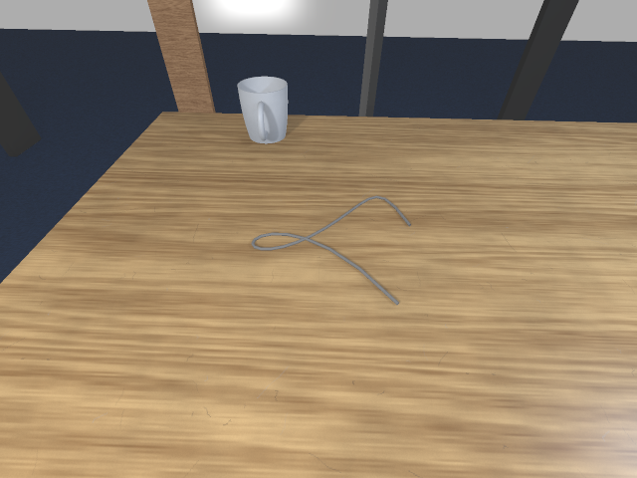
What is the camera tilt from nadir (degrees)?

~47°.

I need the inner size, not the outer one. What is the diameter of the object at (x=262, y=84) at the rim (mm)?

~75 mm.

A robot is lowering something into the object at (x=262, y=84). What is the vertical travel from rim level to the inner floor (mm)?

~80 mm.

